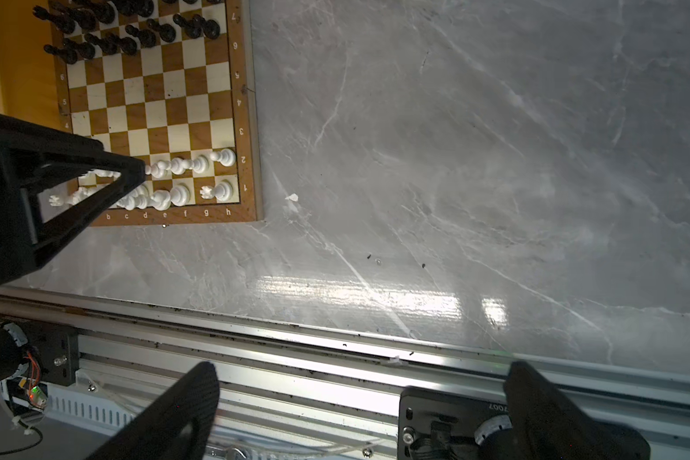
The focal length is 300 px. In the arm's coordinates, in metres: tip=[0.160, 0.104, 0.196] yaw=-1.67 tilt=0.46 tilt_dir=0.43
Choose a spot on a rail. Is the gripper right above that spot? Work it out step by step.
Rail: at (313, 353)
Where the gripper would land: (407, 250)
Gap right in the image ≈ -0.098 m
Gap up in the image ≈ -0.109 m
Image right, in the arm's axes = (cos(yaw), sin(yaw)) = (cos(-1.67), sin(-1.67)) = (-0.099, -0.995)
Image up, in the arm's axes = (-sin(yaw), cos(yaw)) = (0.995, -0.099)
Move = gap right × image right + gap up × image up = -0.098 × (-0.099, -0.995) + (-0.109) × (0.995, -0.099) = (-0.099, 0.108) m
New position = tip + move = (0.160, 0.104) + (-0.099, 0.108) = (0.061, 0.212) m
Length of the move = √((-0.099)² + 0.108²) = 0.147 m
Lined up (within 0.02 m)? 0.147 ≥ 0.02, so no
